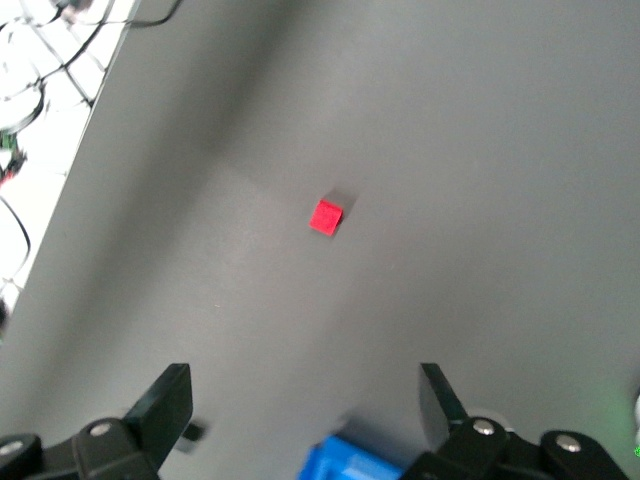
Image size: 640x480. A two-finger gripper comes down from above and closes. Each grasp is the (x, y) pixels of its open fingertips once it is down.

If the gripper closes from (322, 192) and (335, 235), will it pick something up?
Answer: Yes

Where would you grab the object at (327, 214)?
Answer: [[309, 207], [344, 223]]

